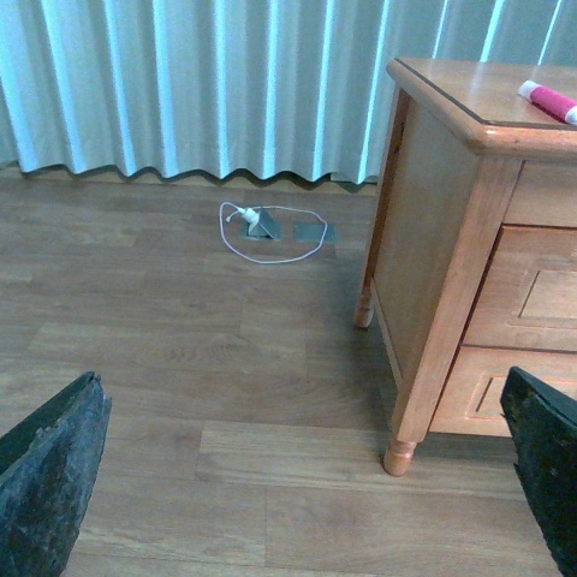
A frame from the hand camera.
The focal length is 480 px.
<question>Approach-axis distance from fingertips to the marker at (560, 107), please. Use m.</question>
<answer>0.363m</answer>
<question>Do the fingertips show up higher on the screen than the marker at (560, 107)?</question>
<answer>no</answer>
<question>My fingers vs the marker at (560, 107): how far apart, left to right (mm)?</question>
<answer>261mm right</answer>
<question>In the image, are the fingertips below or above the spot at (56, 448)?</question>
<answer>above</answer>
